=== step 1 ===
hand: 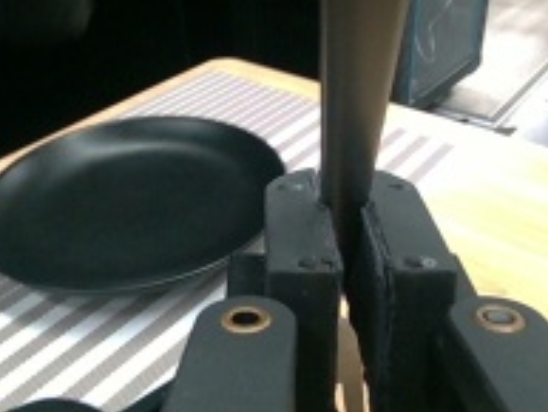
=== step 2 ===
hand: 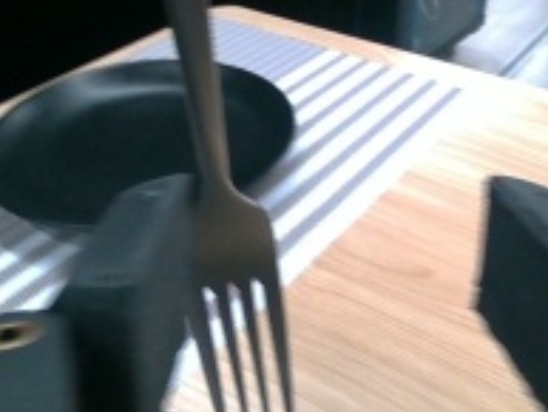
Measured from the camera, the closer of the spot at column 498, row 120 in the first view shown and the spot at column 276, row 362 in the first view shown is the spot at column 276, row 362 in the first view shown.
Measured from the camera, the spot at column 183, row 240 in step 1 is forty-one centimetres away.
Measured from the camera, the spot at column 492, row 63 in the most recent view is one hundred ninety-six centimetres away.
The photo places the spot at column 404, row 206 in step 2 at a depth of thirty-nine centimetres.
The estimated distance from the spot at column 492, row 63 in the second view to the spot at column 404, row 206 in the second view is one hundred seventy-five centimetres.
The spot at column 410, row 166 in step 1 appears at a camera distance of forty-nine centimetres.
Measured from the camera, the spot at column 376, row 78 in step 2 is fifty-two centimetres away.
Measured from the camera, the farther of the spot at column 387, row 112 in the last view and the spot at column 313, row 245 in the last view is the spot at column 387, row 112 in the last view.
